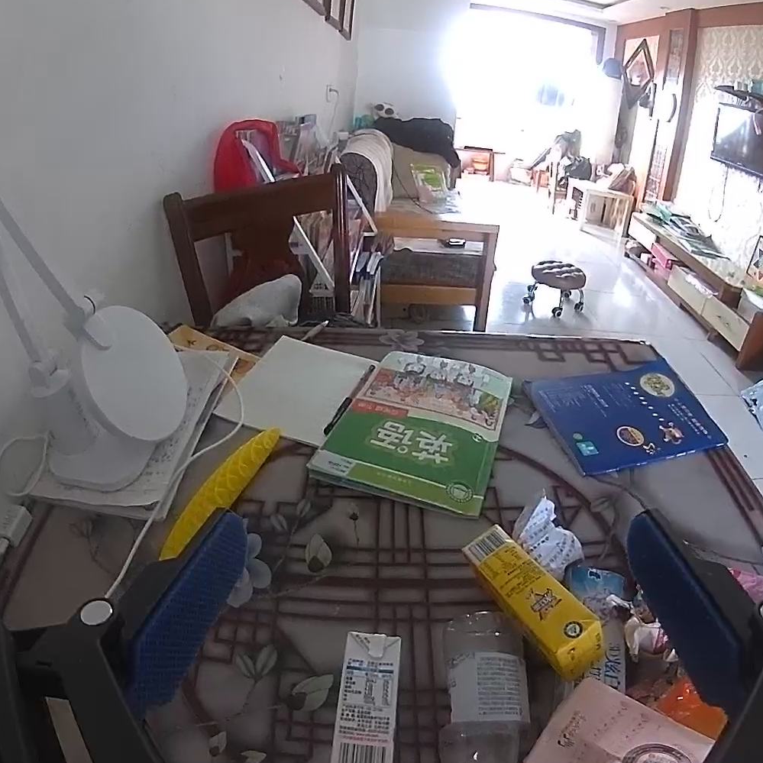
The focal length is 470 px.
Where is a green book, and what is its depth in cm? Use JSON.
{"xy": [415, 439], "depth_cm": 52.3}
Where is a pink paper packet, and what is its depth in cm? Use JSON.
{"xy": [620, 748], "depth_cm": 20.2}
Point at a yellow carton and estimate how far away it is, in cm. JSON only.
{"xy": [533, 602], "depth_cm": 29.3}
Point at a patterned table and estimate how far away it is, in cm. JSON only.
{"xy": [362, 542], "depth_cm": 41.8}
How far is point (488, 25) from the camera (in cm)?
386.8
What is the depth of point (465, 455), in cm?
51.4
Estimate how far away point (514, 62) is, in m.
4.142
